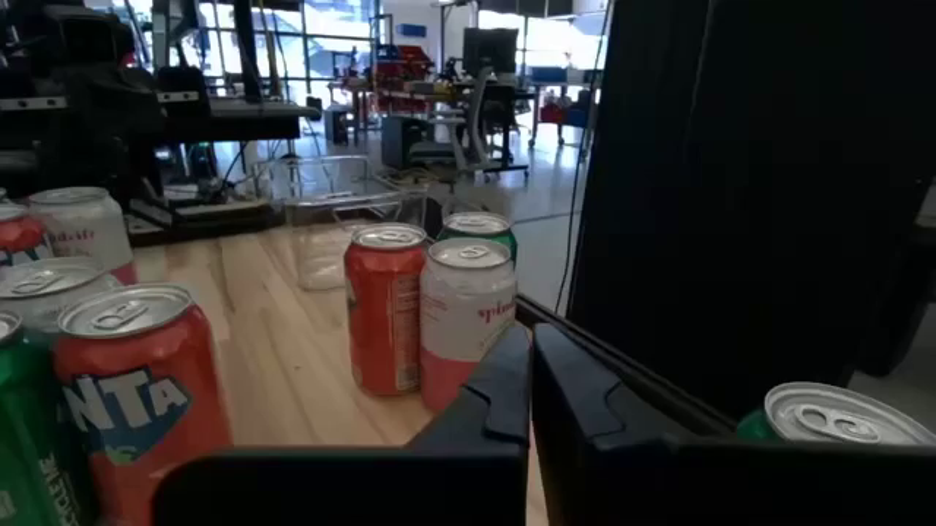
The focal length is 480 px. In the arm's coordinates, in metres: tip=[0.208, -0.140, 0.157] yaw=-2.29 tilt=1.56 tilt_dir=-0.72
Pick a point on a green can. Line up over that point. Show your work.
Green can: at (486, 225)
Going straight down, the gripper lands: below the picture
Error right in the picture ≈ 0.003 m
Error up in the picture ≈ 0.252 m
Picture right, in the arm's axes = (cos(yaw), sin(yaw)) = (cos(-2.29), sin(-2.29)) = (-0.659, -0.752)
Picture up, in the arm's axes = (-sin(yaw), cos(yaw)) = (0.752, -0.659)
Move = error right × picture right + error up × picture up = 0.003 × (-0.659, -0.752) + 0.252 × (0.752, -0.659) = (0.188, -0.168) m
Target = tip + move = (0.208, -0.140) + (0.188, -0.168) = (0.396, -0.308) m
Distance to move = √(0.188² + (-0.168)²) = 0.252 m
Already lined up (within 0.02 m)? 0.252 ≥ 0.02, so no
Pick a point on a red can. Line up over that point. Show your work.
Red can: at (385, 256)
Going straight down, the gripper lands: below the picture
Error right in the picture ≈ -0.067 m
Error up in the picture ≈ 0.204 m
Picture right, in the arm's axes = (cos(yaw), sin(yaw)) = (cos(-2.29), sin(-2.29)) = (-0.659, -0.752)
Picture up, in the arm's axes = (-sin(yaw), cos(yaw)) = (0.752, -0.659)
Move = error right × picture right + error up × picture up = -0.067 × (-0.659, -0.752) + 0.204 × (0.752, -0.659) = (0.198, -0.084) m
Target = tip + move = (0.208, -0.140) + (0.198, -0.084) = (0.406, -0.224) m
Distance to move = √(0.198² + (-0.084)²) = 0.215 m
Already lined up (within 0.02 m)? 0.215 ≥ 0.02, so no
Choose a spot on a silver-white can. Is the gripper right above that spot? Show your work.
Silver-white can: at (79, 214)
Going straight down, the gripper lands: below the picture
Error right in the picture ≈ -0.328 m
Error up in the picture ≈ 0.275 m
Picture right, in the arm's axes = (cos(yaw), sin(yaw)) = (cos(-2.29), sin(-2.29)) = (-0.659, -0.752)
Picture up, in the arm's axes = (-sin(yaw), cos(yaw)) = (0.752, -0.659)
Move = error right × picture right + error up × picture up = -0.328 × (-0.659, -0.752) + 0.275 × (0.752, -0.659) = (0.423, 0.065) m
Target = tip + move = (0.208, -0.140) + (0.423, 0.065) = (0.631, -0.075) m
Distance to move = √(0.423² + 0.065²) = 0.428 m
Lined up (within 0.02 m)? 0.428 ≥ 0.02, so no
